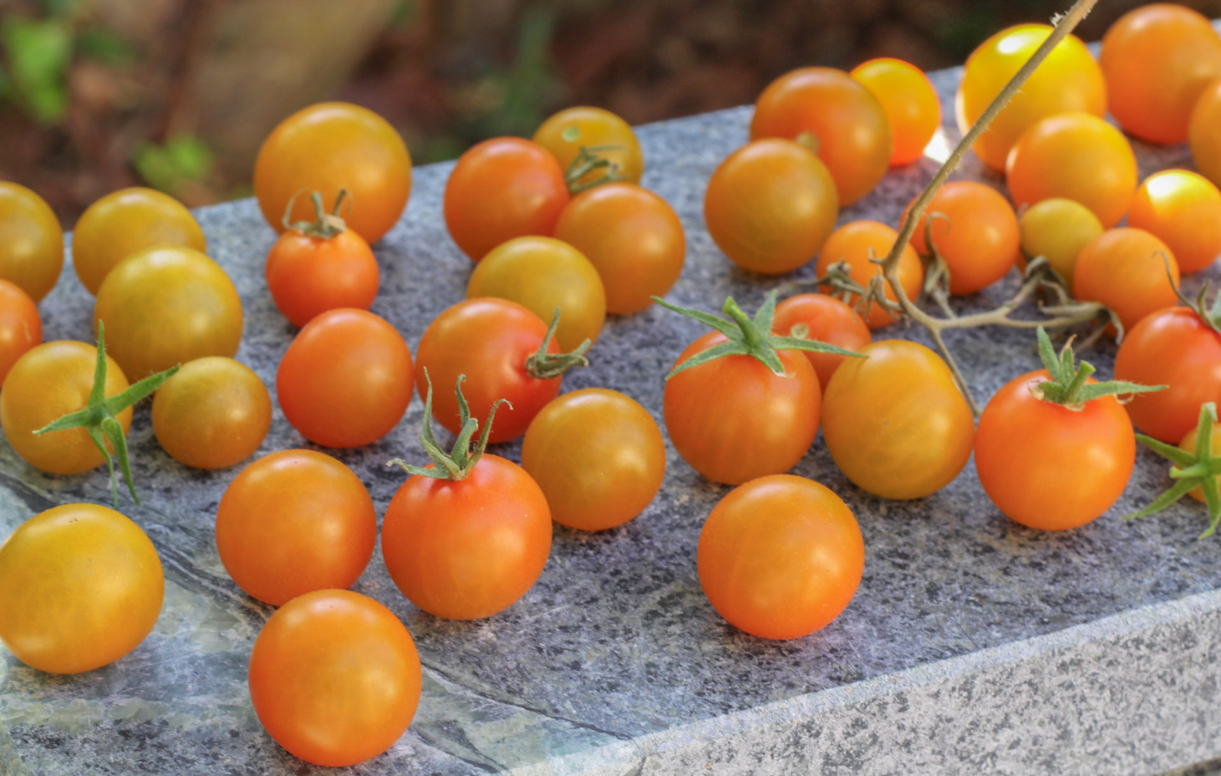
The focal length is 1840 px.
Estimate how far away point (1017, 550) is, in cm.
31.8
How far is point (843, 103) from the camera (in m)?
0.39
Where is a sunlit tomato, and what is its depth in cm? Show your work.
Location: (335, 677)
Opposite edges: (304, 595), (365, 759)
Size in the image = √((365 − 304)² + (759 − 595)²) = 175 px
Actual size ≈ 2.6 cm
Depth = focal length × actual size ÷ size in the image = 1840 × 2.6 ÷ 175 = 27.3 cm
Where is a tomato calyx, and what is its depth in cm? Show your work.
Location: (746, 336)
Opposite edges: (654, 299), (863, 356)
Size in the image = √((863 − 654)² + (356 − 299)²) = 217 px
Actual size ≈ 3.7 cm
Depth = focal length × actual size ÷ size in the image = 1840 × 3.7 ÷ 217 = 31.4 cm
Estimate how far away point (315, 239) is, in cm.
35.2
